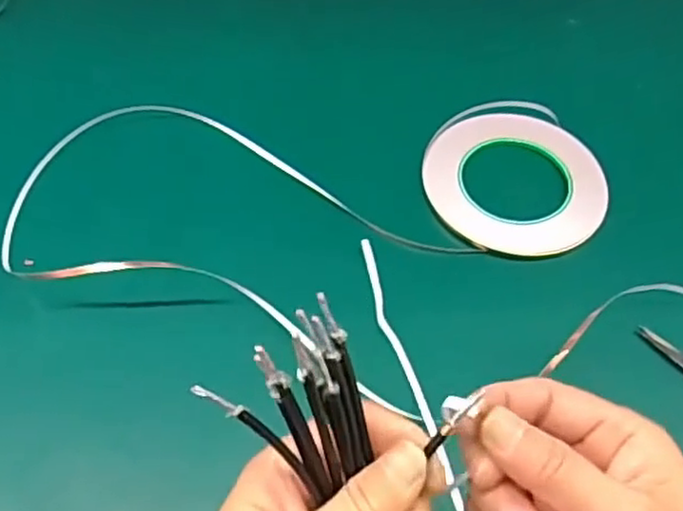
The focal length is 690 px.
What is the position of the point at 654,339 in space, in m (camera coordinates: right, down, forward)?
(0.197, 0.053, 0.437)

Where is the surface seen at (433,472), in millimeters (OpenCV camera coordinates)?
(32, 75, 239)

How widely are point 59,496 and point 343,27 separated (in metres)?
0.545

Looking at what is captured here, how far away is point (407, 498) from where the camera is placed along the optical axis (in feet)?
0.765

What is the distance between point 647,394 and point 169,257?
34.9 cm

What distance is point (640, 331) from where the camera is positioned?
1.447 ft

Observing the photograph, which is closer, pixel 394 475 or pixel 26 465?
pixel 394 475

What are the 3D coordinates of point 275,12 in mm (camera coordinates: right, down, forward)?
(-68, -250, 714)

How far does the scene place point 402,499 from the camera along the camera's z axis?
23.2 centimetres

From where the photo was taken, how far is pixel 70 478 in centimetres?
37.5

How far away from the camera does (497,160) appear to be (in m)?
0.509

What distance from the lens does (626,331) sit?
443 mm

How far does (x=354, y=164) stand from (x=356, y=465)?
0.540 meters

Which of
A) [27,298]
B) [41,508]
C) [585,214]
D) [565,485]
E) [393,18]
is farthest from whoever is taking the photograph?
[393,18]

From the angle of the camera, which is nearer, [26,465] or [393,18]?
[26,465]

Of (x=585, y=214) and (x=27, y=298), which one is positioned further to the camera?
(x=585, y=214)

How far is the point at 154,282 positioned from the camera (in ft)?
1.451

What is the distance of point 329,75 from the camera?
0.737 meters

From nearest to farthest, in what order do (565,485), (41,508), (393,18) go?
(565,485) < (41,508) < (393,18)

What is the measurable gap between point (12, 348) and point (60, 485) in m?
0.092

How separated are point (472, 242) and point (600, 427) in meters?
0.228

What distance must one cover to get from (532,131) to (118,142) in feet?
1.005

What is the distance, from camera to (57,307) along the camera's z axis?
42.5cm
